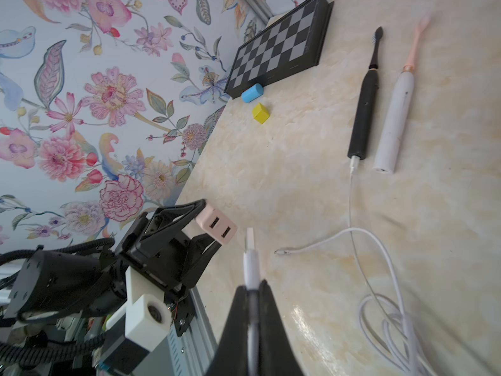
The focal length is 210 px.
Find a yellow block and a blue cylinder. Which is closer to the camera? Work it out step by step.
Yellow block: at (260, 112), depth ≈ 49.9 cm
Blue cylinder: at (253, 92), depth ≈ 55.8 cm
Comparison: 49.9 < 55.8
Closer to the camera: yellow block
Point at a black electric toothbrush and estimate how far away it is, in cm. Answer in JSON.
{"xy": [361, 129], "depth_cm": 30.5}
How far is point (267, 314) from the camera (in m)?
0.076
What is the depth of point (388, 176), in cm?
27.9
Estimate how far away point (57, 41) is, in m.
0.520
